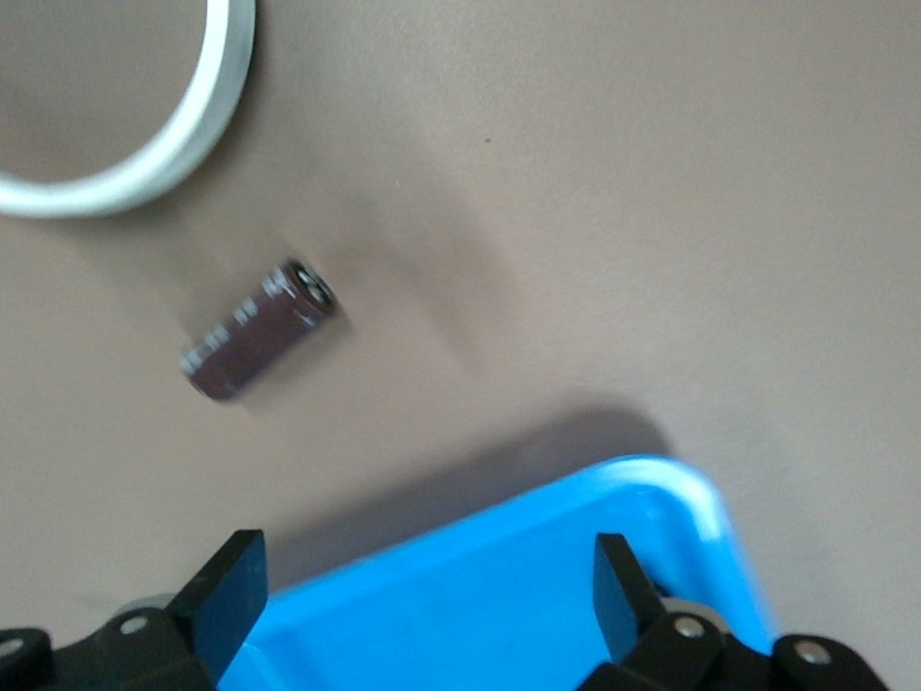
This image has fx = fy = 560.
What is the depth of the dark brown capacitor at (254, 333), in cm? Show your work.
Physical span ≈ 6.6 cm
Edge pixels: (194, 386), (319, 277)
Span in pixels = √((319 - 194)² + (386 - 277)²) = 166 px
Depth = focal length · physical span / span in pixels = 560 · 6.6 / 166 = 22.3 cm
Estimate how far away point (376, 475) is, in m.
0.262
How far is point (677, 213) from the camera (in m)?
0.228
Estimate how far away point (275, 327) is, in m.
0.215
